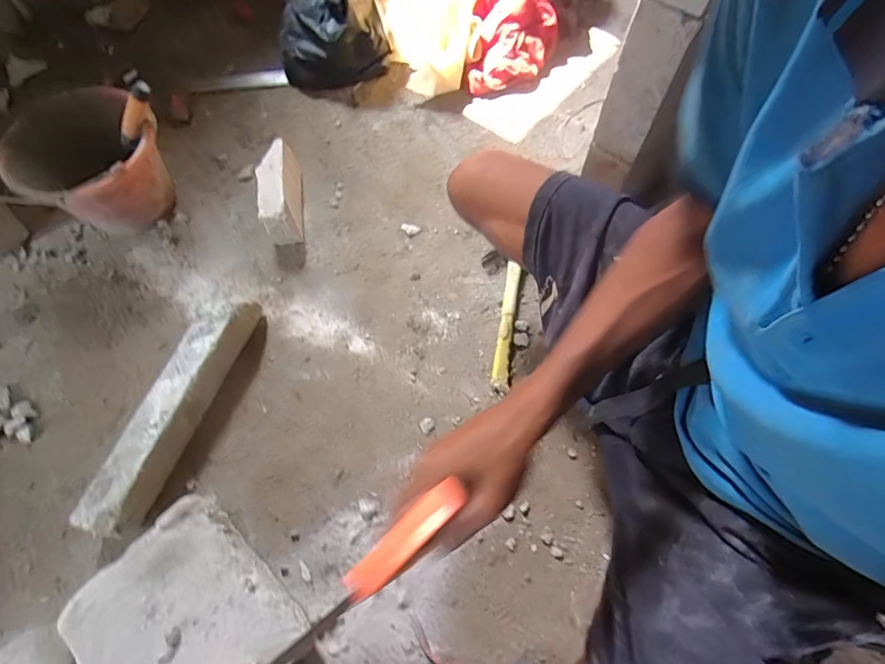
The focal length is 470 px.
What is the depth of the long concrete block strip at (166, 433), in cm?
71.5
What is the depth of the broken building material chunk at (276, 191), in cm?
87.4
